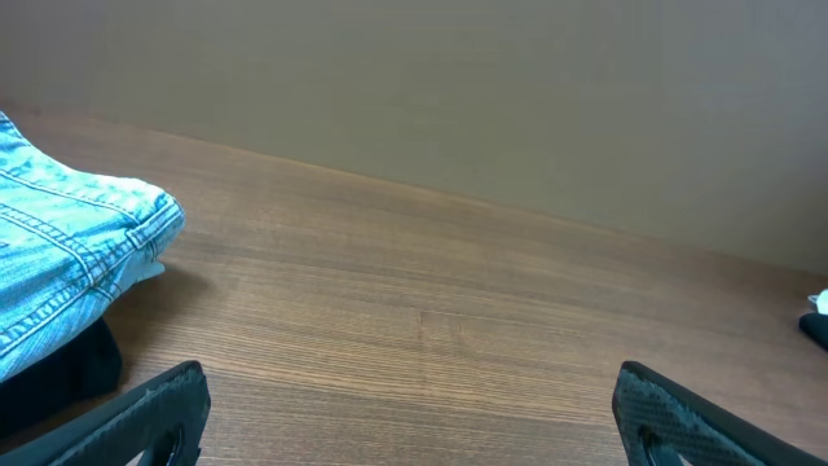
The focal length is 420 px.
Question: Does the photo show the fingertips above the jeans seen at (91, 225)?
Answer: No

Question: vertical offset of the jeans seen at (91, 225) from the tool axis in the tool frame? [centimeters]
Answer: Down 3.7 cm

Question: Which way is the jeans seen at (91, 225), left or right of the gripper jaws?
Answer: Left

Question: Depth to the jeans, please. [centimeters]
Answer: 25.8 cm

